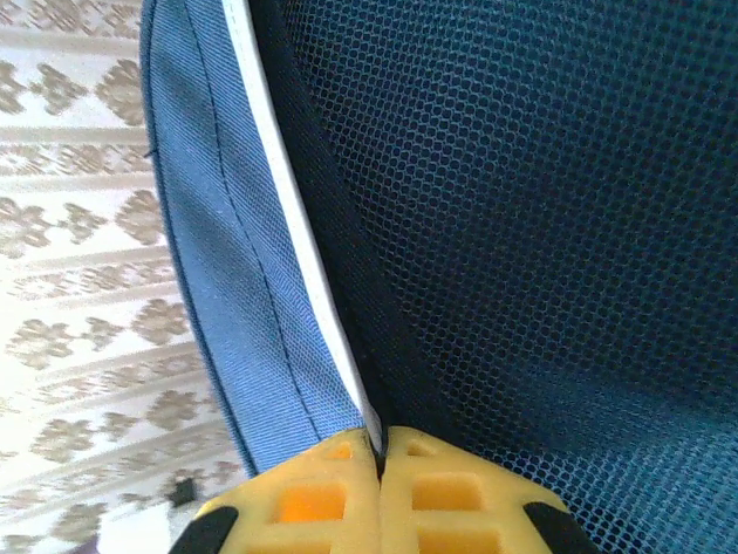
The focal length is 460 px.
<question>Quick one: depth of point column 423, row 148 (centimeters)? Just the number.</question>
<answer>10.5</answer>
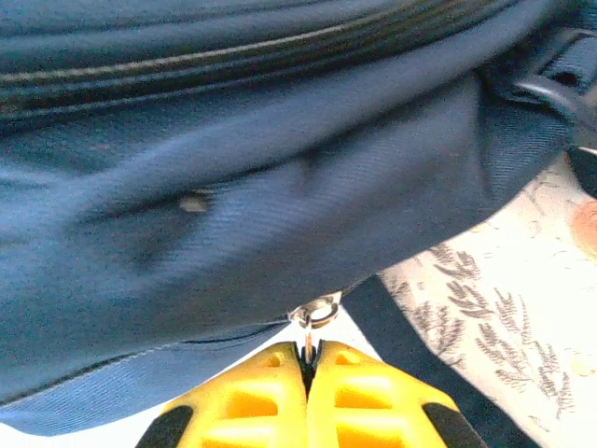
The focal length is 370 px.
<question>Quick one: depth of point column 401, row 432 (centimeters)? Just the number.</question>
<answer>6.0</answer>
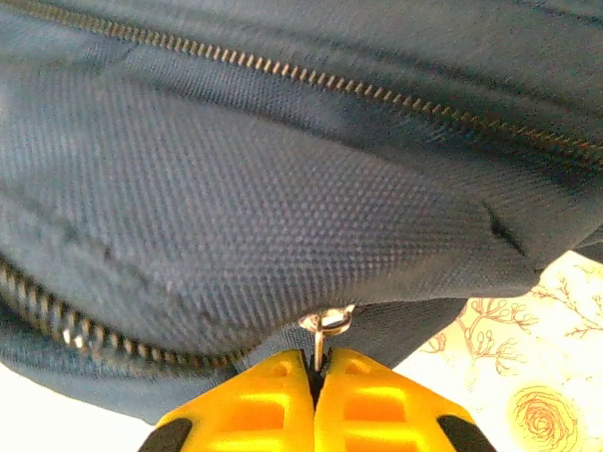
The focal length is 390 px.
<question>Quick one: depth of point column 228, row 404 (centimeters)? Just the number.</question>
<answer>6.7</answer>
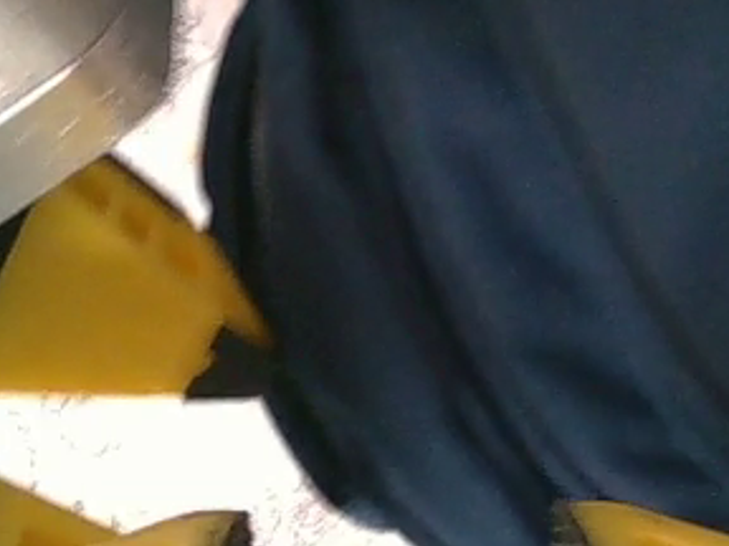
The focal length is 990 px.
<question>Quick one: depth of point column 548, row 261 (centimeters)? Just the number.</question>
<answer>16.4</answer>
